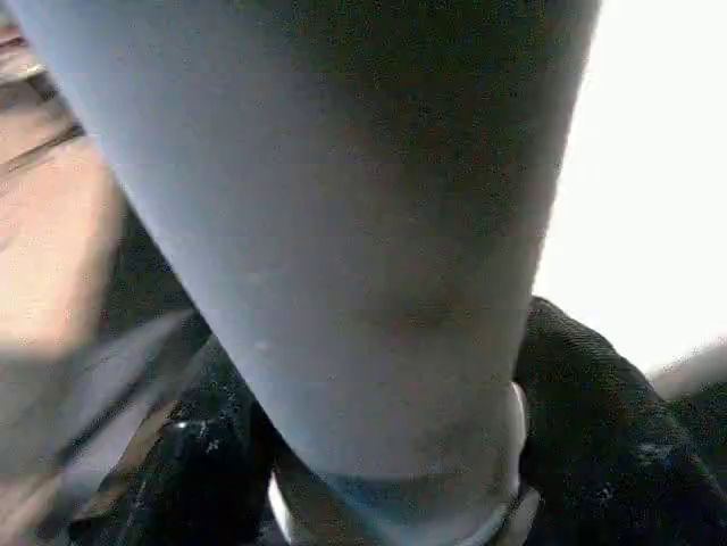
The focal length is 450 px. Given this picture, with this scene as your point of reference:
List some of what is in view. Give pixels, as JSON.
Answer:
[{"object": "leg", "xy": [365, 228]}]

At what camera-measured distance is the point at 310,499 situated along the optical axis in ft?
0.277
